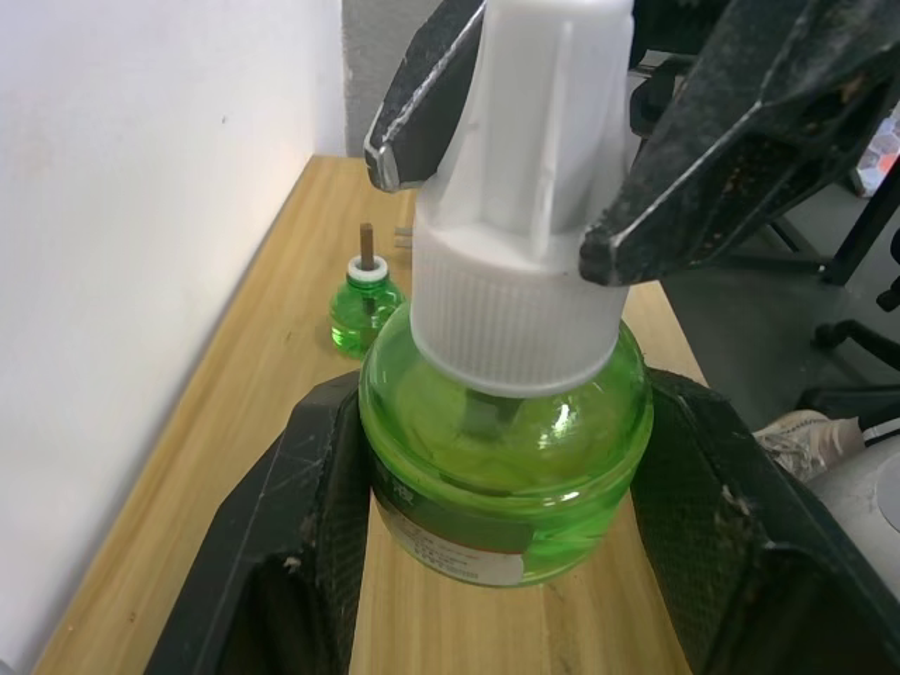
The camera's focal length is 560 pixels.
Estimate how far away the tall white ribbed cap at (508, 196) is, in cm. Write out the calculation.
Actual size ≈ 2.1 cm
Endpoints: (419, 195), (610, 199)
Apparent size = √((610 − 419)² + (199 − 195)²) = 191 px
Depth = focal length × actual size / apparent size = 560 × 2.1 / 191 = 6.2 cm
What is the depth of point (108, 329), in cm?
22.6
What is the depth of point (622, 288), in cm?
6.1
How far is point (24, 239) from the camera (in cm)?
17.8
